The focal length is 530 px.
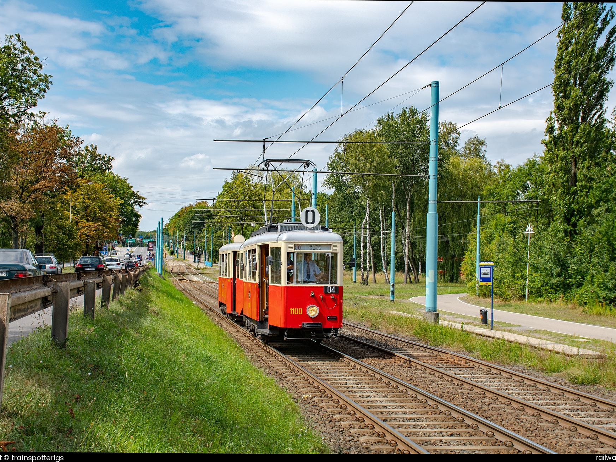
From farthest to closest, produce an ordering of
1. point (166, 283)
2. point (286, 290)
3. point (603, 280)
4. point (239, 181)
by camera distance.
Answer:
point (239, 181) > point (166, 283) > point (286, 290) > point (603, 280)

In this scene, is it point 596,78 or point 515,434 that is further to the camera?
point 596,78

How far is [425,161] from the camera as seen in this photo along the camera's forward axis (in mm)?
50468

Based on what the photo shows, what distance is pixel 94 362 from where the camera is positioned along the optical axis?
7273 mm

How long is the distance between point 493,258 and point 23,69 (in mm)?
31063

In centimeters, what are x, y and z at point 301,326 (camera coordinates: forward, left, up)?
(1301, 17, -236)

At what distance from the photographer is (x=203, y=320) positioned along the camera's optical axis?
1842cm

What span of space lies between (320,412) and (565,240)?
66.5ft

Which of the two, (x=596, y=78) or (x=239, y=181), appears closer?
(x=596, y=78)

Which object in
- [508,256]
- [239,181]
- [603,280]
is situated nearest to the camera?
[603,280]

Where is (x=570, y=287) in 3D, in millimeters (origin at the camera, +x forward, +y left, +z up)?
(19115, -9535, -2066)

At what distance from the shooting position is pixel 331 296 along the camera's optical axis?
13.3 meters

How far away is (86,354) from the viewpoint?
743 cm

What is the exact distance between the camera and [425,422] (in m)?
7.61

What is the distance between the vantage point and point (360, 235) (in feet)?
209

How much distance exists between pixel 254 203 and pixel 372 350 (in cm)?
4764

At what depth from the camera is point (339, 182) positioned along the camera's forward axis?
208 ft

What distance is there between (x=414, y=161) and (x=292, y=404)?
44.4 m

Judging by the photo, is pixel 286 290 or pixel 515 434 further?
pixel 286 290

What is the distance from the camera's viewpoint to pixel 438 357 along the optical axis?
43.0ft

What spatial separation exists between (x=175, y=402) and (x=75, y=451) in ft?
7.71

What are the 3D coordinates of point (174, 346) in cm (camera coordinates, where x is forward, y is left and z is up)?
(1084, 276, -239)

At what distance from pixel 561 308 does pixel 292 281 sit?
661 inches
